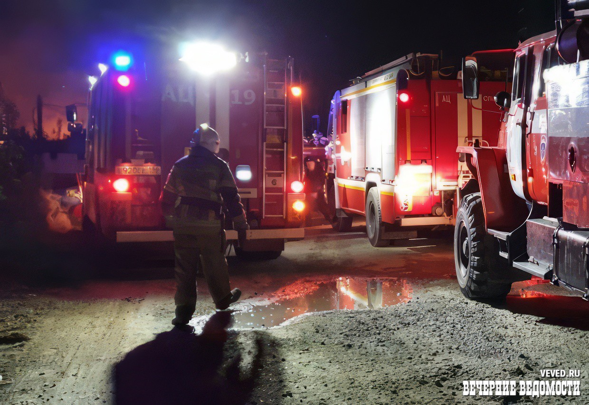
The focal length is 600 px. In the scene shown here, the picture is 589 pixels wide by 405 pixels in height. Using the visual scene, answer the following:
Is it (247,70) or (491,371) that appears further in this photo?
(247,70)

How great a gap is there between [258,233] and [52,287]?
2.79 meters

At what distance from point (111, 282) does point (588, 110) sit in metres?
5.99

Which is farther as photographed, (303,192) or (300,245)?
(300,245)

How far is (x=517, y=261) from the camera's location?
572 cm

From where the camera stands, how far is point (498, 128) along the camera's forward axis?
999 centimetres

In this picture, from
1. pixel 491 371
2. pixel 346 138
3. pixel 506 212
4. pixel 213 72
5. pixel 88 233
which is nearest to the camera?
pixel 491 371

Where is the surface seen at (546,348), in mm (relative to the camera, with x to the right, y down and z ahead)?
(1993, 1155, 4746)

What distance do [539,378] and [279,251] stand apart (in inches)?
228

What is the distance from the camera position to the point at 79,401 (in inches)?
153

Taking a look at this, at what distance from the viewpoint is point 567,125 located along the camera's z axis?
15.4 ft

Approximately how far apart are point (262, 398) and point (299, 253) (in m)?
6.42

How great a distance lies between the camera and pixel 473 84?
240 inches

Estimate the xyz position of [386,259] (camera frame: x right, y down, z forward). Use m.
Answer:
(1.47, 0.91, 9.62)

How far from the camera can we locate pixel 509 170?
20.5ft

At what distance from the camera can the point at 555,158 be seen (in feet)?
16.3

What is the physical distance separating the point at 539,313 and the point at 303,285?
9.53ft

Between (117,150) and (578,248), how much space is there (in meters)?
5.78

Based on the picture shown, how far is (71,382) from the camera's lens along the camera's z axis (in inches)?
166

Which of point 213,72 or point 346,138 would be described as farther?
point 346,138

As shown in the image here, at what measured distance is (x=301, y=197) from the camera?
8.75 metres

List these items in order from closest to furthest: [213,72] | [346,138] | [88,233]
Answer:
[213,72], [88,233], [346,138]

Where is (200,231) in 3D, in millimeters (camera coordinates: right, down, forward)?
(-917, 286, 5867)
